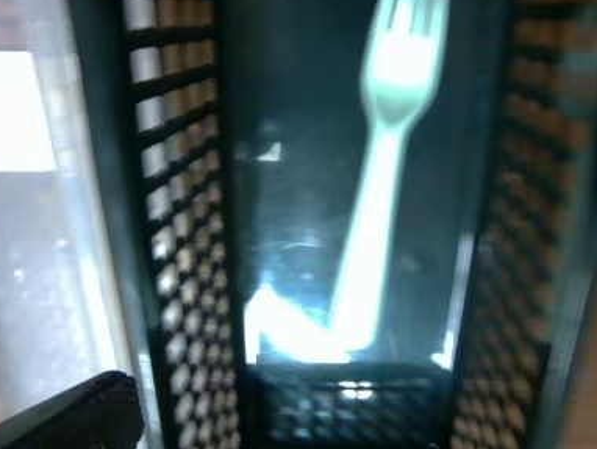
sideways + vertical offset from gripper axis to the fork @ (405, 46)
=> The in-plane displacement from the gripper axis to the fork @ (405, 46) amounts to 1.2 cm to the right and 5.6 cm up.
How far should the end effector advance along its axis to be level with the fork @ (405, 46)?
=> For the fingertips to be even with the fork @ (405, 46), the arm must advance 13.1 cm.
